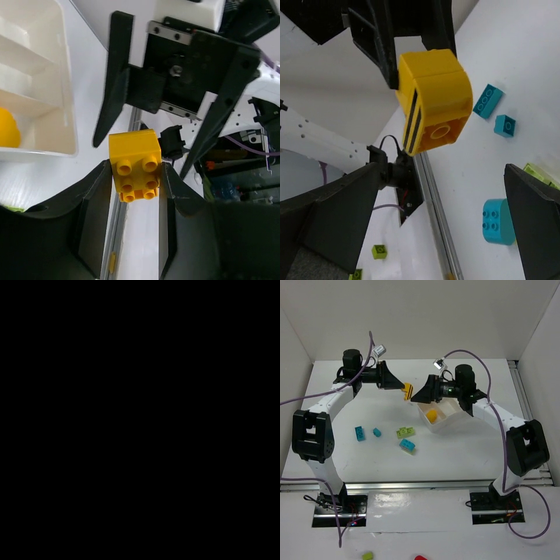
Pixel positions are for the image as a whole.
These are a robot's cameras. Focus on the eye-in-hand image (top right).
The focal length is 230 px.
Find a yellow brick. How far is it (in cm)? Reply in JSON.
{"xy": [434, 96], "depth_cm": 11.8}
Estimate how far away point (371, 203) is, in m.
0.134
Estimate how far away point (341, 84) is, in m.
0.700
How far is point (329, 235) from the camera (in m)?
0.089
